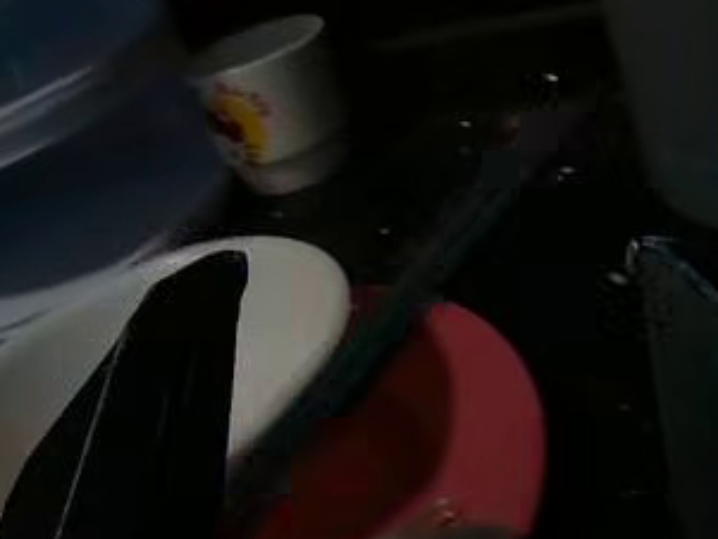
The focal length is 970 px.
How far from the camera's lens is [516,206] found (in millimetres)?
441

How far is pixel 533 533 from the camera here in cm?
28.5

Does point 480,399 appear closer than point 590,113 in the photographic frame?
Yes

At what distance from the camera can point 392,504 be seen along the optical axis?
297mm

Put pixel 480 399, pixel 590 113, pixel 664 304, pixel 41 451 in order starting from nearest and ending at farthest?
pixel 41 451 → pixel 664 304 → pixel 480 399 → pixel 590 113

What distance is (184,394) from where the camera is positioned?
0.082 meters

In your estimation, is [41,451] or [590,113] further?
[590,113]

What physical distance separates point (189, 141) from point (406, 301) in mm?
233

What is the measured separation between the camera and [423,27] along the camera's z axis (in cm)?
53.8

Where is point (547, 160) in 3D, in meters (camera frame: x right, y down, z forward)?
(0.093, -0.054, 0.466)

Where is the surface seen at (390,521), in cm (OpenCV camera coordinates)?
(0.9, 7.2, 29.2)

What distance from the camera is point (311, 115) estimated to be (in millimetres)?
515

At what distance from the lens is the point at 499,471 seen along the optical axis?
0.936 ft

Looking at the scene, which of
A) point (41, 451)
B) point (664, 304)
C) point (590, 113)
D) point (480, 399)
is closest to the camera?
point (41, 451)

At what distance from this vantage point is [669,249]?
0.102 meters

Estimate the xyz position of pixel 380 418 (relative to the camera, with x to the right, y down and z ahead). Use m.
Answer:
(0.007, 0.048, 0.327)

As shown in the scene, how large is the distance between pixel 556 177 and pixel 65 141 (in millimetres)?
276

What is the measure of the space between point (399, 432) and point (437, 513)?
0.041 metres

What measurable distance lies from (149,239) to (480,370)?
0.244 meters

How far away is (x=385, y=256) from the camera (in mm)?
444

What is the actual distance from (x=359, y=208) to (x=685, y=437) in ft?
1.318

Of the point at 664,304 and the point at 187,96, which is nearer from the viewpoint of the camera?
the point at 664,304

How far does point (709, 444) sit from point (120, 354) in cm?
5.4
